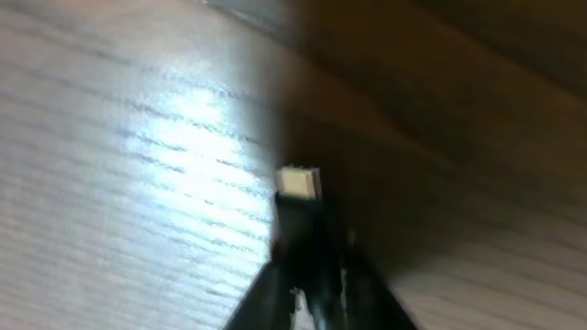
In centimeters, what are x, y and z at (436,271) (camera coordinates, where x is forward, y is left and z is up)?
(9.4, -3.1, -2.3)

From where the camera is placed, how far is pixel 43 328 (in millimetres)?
117

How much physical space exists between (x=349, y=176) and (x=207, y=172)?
2.8 centimetres

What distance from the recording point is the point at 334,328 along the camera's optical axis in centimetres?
9.5

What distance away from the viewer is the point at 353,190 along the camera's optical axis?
86 mm

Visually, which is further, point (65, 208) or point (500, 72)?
point (65, 208)

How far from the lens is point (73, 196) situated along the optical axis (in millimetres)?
94

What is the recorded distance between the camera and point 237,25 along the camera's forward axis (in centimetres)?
7.2

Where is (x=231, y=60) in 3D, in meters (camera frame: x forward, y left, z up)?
(0.075, 0.011, 0.018)

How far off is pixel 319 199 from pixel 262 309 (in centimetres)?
2.3

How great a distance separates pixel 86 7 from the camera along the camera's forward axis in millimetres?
73

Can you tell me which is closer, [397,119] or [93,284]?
[397,119]

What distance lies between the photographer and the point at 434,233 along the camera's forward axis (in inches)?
3.50

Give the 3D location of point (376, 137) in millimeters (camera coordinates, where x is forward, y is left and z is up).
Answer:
(80, -15, 5)

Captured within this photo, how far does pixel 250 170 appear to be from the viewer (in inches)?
3.38

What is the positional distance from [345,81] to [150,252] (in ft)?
0.194

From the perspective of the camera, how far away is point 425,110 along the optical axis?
7.6 centimetres

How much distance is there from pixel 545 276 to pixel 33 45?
0.111 meters

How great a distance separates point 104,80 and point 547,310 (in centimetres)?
10.5

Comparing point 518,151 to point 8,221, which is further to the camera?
point 8,221
